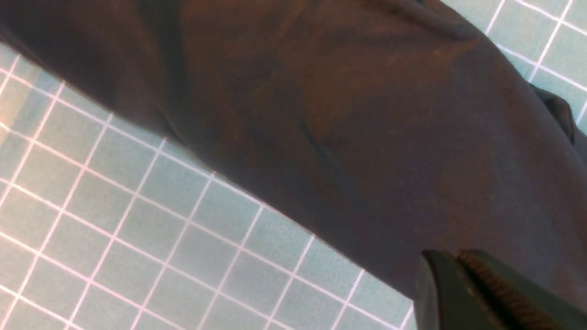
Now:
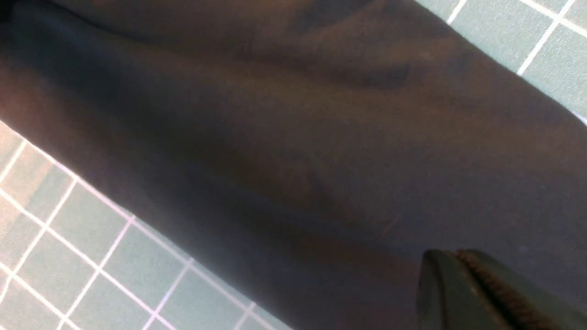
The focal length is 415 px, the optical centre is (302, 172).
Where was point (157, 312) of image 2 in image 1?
[115, 236]
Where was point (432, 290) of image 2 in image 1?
on the gripper
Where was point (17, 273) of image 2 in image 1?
out of view
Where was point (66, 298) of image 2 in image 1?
[37, 238]
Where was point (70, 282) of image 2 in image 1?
[39, 224]
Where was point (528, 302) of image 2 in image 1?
on the gripper
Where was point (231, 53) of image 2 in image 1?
[150, 29]
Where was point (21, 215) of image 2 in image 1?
out of view
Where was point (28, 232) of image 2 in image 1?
out of view
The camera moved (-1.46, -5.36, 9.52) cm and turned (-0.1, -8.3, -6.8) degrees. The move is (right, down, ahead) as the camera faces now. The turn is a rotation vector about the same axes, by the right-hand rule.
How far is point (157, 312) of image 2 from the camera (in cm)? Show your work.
Match in image 1: (115, 236)
Lens distortion: small
Without the rotation = (115, 236) rotated by (0.1, 8.3, 6.8) degrees = (178, 214)
Disparity in y = 214 - 312 = -98 px
Pixels from centre = 214 - 172 = 42 px
Depth = (focal length × move down - pixels from centre × move ahead) / disparity = (415 × (-5.36) - 42 × 9.52) / (-98) = (-2224.4 - 399.84) / (-98) = -2624.24 / (-98) = 26.8 cm
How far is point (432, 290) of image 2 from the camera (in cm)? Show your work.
Match in image 1: it moves with the camera, so can't triangulate
Estimated depth ≈ 9.2 cm
